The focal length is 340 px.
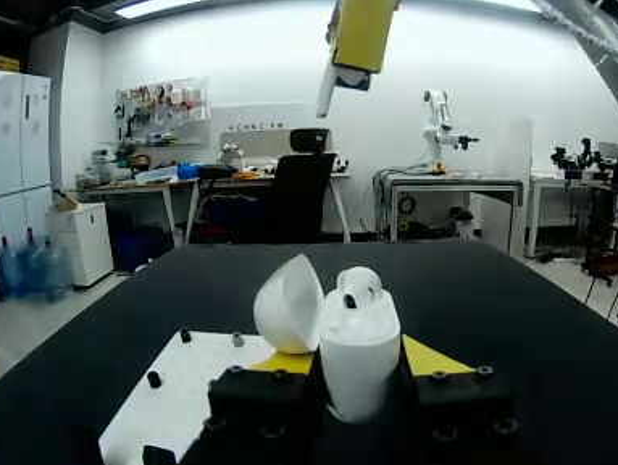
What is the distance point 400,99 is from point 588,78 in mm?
2276

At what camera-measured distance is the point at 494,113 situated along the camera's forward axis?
2.76 metres

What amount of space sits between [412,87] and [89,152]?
3483mm

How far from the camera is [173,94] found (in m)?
3.08

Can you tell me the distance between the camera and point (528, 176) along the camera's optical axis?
7.557 ft

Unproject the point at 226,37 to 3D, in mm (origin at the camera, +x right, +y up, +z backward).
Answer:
(-894, 1898, -2940)

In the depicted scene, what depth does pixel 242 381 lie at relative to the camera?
3.56 inches

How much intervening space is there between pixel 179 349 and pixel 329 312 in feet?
0.88

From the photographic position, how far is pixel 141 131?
10.512 feet

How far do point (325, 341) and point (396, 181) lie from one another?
222.8 centimetres

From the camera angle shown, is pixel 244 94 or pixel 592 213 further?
pixel 244 94

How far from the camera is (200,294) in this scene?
18.93 inches

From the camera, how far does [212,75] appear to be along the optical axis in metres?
3.02

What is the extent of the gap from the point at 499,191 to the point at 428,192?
754mm

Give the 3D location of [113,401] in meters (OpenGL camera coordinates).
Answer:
(-0.182, -0.151, -0.243)

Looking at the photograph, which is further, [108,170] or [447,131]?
[108,170]

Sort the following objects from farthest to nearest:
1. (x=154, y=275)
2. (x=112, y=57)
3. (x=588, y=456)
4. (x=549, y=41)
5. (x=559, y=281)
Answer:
(x=112, y=57) > (x=549, y=41) > (x=559, y=281) > (x=154, y=275) > (x=588, y=456)

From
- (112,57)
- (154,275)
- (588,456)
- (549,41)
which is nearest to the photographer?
(588,456)

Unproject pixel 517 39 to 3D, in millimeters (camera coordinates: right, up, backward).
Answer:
(2057, 1981, -2584)

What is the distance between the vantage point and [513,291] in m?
0.42

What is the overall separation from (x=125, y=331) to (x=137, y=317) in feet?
0.13

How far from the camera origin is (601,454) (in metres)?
0.13
